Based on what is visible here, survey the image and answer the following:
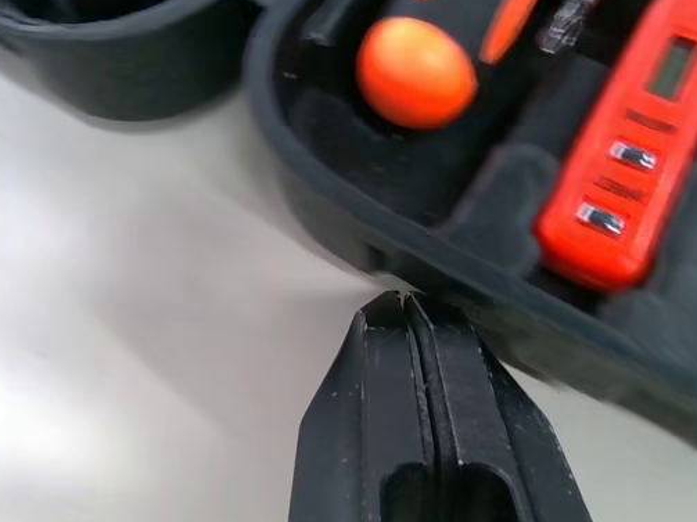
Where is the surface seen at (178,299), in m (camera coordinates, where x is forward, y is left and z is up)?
(0.102, 0.031, -0.007)

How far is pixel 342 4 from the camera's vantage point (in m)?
0.102

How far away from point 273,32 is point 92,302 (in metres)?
0.058

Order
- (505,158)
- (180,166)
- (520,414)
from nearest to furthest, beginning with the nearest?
(520,414), (505,158), (180,166)

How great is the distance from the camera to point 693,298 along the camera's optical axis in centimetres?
7.8

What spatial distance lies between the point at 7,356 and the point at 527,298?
89mm

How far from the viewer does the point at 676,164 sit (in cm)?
8.6

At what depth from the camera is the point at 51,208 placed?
0.109 metres

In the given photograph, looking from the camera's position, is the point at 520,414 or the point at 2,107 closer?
the point at 520,414

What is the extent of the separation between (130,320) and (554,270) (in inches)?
2.91

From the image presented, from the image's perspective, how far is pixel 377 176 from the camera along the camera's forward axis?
0.321 ft

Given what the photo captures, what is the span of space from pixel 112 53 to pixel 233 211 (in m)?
0.034

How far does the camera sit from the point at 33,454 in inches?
3.55

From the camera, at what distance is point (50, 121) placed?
11.8cm

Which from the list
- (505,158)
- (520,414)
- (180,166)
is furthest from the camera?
(180,166)

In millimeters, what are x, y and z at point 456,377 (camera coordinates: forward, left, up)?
(69, -14, -15)

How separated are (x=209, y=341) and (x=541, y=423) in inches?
2.29

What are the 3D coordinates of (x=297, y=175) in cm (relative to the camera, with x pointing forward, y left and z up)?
(7.8, 0.7, 1.2)

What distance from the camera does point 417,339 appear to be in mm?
80

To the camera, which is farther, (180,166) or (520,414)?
(180,166)

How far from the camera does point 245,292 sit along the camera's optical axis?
4.03 inches

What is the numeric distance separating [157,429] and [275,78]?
0.061 m
